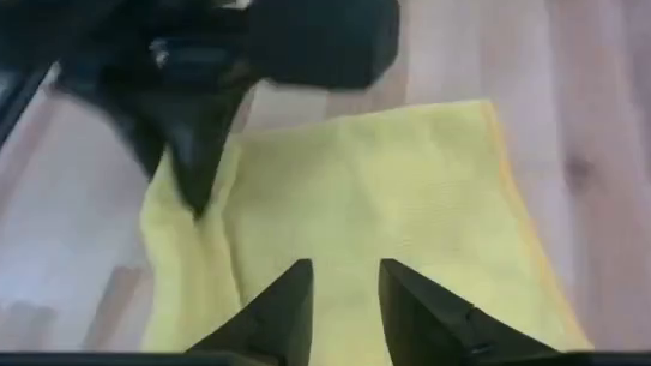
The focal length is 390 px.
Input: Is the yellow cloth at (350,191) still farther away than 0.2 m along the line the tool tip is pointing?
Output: No
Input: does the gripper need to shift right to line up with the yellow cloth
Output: Yes
